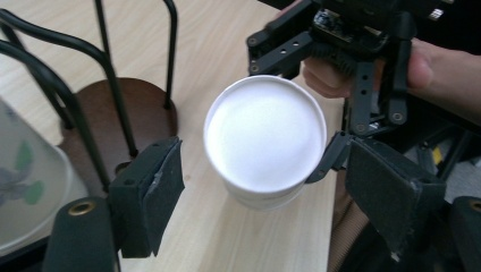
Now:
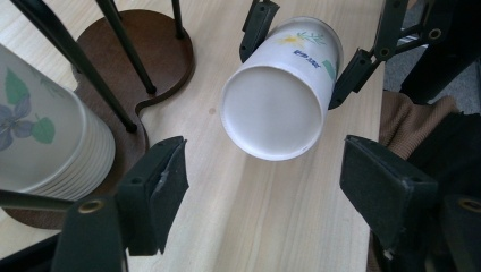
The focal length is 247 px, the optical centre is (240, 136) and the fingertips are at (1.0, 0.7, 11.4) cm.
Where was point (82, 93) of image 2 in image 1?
[65, 148]
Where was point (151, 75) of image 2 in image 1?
[135, 138]
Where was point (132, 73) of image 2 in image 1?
[118, 134]
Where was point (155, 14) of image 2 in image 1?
[147, 84]
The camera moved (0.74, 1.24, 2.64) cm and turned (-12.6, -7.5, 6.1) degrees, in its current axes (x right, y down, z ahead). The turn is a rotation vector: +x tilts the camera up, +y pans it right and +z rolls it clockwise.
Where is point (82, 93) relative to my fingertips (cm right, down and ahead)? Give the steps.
In image 1: (65, 148)
Lens distortion: small
With the camera's turn undone = (65, 148) rotated by (12.6, 7.5, -6.1) degrees = (108, 110)
Disparity in x = 108 - 82 = 26 px
Pixels from centre = 108 - 240 = -132 px
Depth = (focal length * move right - pixels from centre * move ahead) / disparity = (247 * 0.74 - (-132) * 2.64) / 26 = (182.78 - (-348.48)) / 26 = 531.26 / 26 = 20.4 cm
Right of the camera ≈ -13.2 cm
Down from the camera ≈ -3.6 cm
From the fingertips = (right, down, depth) - fingertips = (-13.2, -3.6, 20.4) - (1.0, 0.7, 11.4) = (-14.2, -4.3, 9.0) cm
Between the fingers? no
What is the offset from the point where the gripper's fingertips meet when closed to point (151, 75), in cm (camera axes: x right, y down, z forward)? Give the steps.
In image 1: (135, 138)
Lens distortion: small, but there's too little parallax to triangulate reliably
Depth by eye ≈ 21.5 cm
Right of the camera = (x - centre x) * depth / focal length = (151 - 240) * 21.5 / 247 = -7.7 cm
Down from the camera = (y - centre y) * depth / focal length = (75 - 136) * 21.5 / 247 = -5.3 cm
From the fingertips = (right, down, depth) - fingertips = (-7.7, -5.3, 21.5) - (1.0, 0.7, 11.4) = (-8.7, -6.0, 10.1) cm
Between the fingers? no
